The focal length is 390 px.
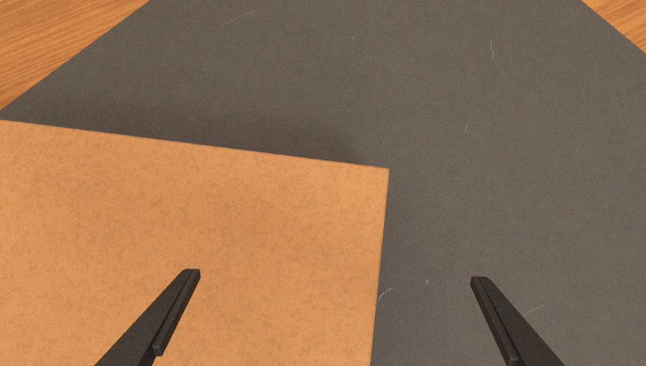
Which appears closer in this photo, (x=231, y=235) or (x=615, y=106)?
(x=231, y=235)

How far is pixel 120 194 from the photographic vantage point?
16.9cm

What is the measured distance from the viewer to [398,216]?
0.719ft

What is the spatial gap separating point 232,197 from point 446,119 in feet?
0.443

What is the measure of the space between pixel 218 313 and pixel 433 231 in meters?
0.121

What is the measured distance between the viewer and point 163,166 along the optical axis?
17.2cm

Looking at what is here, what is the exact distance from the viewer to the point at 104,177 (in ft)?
0.561

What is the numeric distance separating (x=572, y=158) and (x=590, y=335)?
0.312ft

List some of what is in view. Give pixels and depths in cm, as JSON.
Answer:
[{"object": "box", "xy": [168, 218], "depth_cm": 16.7}]

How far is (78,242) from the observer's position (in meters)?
0.165

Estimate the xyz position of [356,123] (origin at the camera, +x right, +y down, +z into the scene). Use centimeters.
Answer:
(2.0, -3.5, 23.1)

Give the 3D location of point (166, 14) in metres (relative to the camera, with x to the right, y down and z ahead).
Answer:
(-0.098, -0.106, 0.248)

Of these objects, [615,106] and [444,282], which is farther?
[615,106]

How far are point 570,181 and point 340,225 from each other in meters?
0.146

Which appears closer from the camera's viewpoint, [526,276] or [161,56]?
[526,276]

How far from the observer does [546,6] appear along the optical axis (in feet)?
0.812

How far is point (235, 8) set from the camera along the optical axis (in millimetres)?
249

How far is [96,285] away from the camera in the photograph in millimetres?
161
